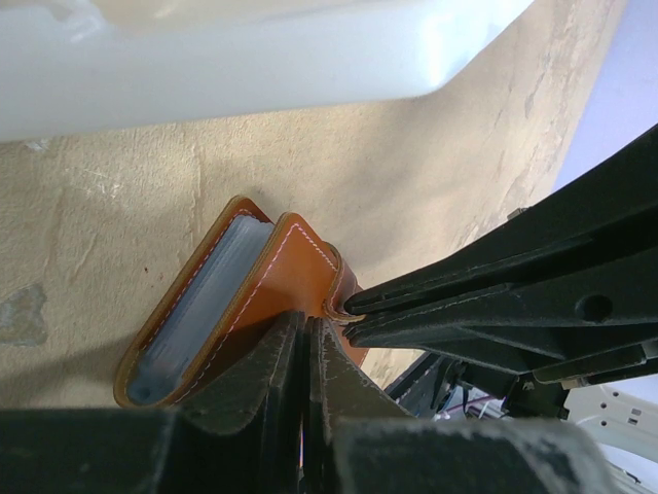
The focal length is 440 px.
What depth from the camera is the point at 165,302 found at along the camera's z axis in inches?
5.36

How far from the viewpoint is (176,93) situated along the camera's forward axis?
50mm

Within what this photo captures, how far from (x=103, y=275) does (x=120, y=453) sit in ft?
0.316

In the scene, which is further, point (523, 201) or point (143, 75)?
point (523, 201)

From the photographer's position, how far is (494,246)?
144 millimetres

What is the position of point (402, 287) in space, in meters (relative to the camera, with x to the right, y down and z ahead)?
(0.025, 0.014, 0.153)

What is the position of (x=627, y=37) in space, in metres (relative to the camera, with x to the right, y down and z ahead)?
(0.448, -0.314, 0.658)

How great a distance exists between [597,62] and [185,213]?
682 mm

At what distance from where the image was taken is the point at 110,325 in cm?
12.4

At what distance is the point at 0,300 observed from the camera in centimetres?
9.7

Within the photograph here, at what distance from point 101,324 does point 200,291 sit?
2.9 cm

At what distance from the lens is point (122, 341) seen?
130 millimetres

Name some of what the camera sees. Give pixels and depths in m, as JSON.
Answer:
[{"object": "white tray", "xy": [193, 72], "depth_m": 0.049}]

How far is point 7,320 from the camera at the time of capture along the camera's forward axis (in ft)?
0.330

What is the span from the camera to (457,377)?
0.564 metres

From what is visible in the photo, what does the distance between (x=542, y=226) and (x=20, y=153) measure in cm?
14.0

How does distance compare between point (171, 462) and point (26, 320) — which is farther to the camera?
point (26, 320)
